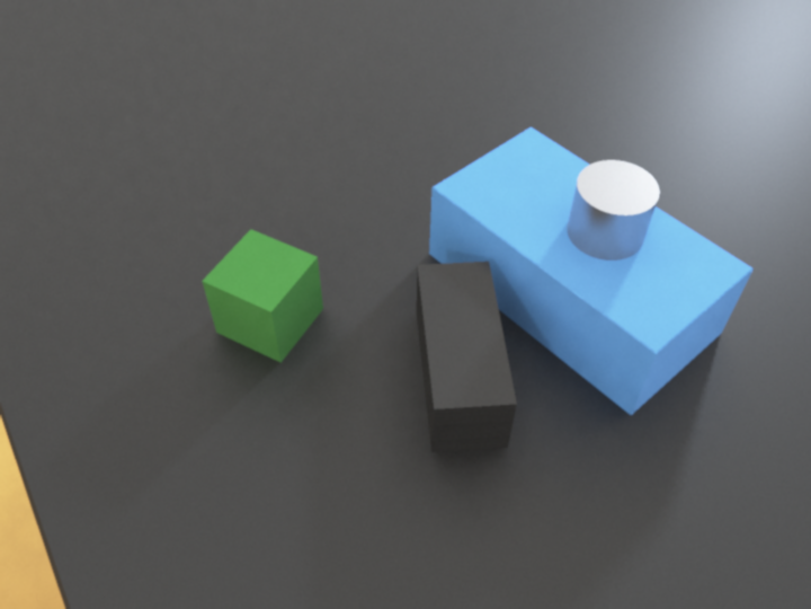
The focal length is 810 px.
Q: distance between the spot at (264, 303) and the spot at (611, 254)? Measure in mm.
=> 146
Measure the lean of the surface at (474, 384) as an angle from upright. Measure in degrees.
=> 90
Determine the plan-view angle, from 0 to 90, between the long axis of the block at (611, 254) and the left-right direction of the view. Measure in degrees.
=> 48
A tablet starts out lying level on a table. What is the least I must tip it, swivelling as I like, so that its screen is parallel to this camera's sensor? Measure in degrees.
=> 40
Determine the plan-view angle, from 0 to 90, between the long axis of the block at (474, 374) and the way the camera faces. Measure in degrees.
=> 5
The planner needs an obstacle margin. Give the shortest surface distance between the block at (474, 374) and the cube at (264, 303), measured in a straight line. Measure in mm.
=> 44
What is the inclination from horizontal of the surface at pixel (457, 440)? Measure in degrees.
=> 90
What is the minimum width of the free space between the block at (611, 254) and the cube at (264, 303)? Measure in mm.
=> 62
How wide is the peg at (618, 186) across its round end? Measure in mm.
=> 33
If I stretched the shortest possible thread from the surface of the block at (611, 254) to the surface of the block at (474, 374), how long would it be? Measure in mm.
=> 5
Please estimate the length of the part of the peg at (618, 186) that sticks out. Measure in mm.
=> 26
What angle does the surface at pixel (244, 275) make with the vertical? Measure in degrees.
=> 90
